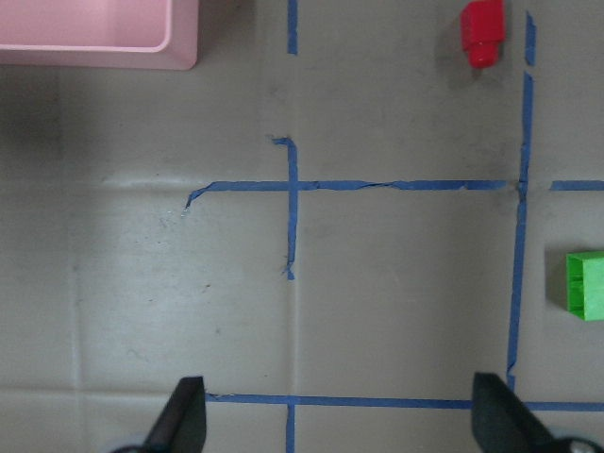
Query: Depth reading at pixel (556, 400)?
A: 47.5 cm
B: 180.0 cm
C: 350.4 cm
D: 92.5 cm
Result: A: 47.5 cm
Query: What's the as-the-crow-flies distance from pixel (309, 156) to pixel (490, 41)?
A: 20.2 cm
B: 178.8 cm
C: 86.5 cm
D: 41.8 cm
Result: A: 20.2 cm
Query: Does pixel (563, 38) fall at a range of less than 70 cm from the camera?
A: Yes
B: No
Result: A: Yes
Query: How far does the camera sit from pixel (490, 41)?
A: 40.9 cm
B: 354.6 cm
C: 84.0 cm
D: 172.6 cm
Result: A: 40.9 cm
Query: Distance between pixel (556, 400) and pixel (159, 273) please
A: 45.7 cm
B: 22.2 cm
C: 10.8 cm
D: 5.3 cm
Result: A: 45.7 cm
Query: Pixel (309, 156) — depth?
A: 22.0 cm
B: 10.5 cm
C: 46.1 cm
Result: C: 46.1 cm
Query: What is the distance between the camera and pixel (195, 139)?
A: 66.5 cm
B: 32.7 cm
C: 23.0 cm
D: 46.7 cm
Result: D: 46.7 cm
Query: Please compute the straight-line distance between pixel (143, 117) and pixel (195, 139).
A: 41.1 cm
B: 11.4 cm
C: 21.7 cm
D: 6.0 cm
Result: D: 6.0 cm
